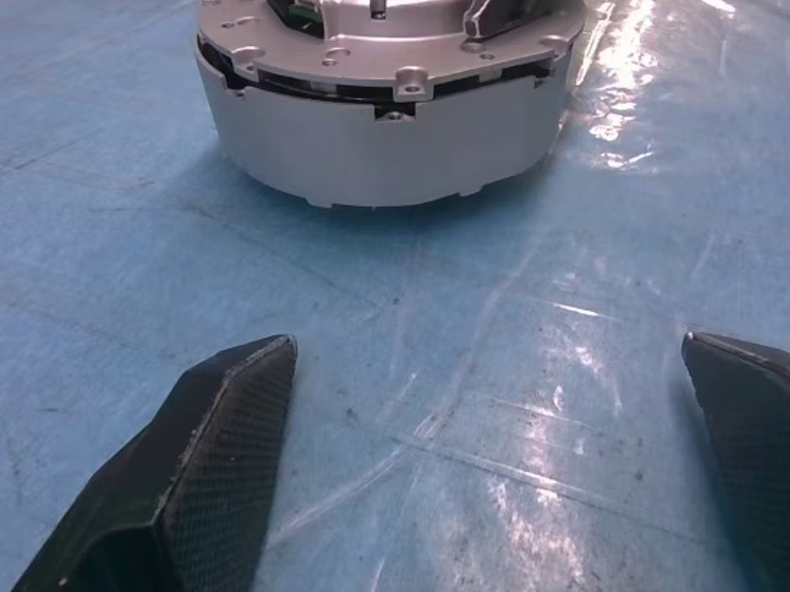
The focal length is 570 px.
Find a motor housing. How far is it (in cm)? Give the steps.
Pixel: (386, 133)
Opposite edges: (202, 80), (565, 80)
Size in pixels = 565 - 202 = 363 px
Real size: about 8.0 cm
Distance from the camera = focal length * real size / size in pixels = 570 * 8.0 / 363 = 12.6 cm
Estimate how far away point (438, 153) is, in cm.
12.1
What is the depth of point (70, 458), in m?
0.098
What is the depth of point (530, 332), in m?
0.118
